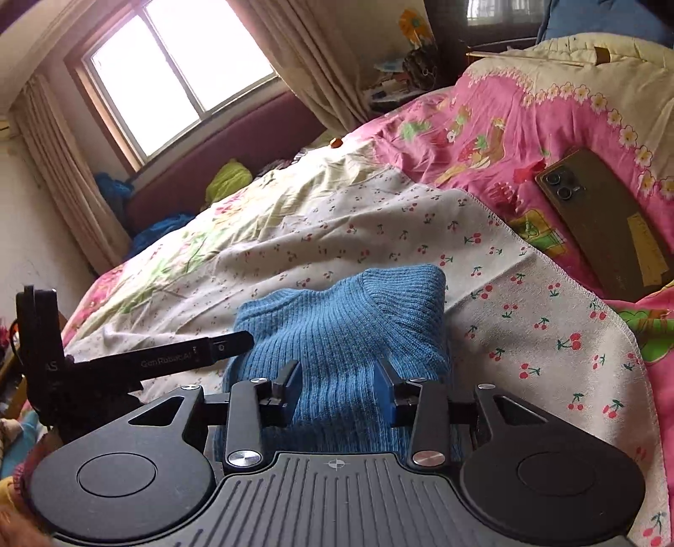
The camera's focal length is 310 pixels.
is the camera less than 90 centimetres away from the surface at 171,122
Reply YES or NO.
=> NO
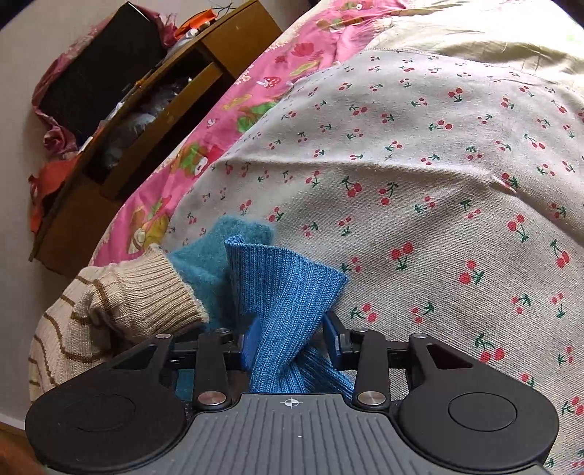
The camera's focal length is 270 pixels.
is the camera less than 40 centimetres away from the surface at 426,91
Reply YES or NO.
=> YES
